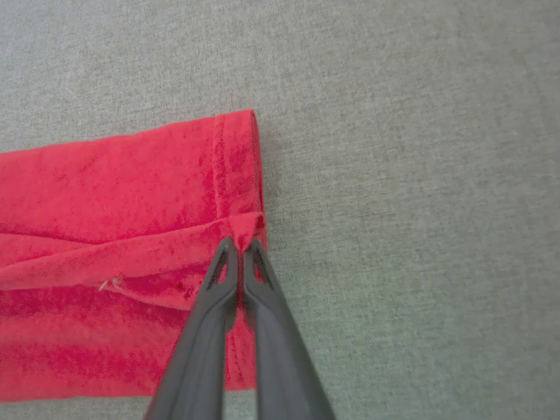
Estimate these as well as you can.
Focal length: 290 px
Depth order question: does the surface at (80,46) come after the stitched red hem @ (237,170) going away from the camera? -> Yes
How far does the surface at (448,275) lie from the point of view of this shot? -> 11.9 cm
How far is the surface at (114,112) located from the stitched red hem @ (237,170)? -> 8.3 cm
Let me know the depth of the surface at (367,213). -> 12.4 cm
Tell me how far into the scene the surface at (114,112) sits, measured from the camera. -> 14.1 cm
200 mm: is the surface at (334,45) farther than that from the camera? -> No
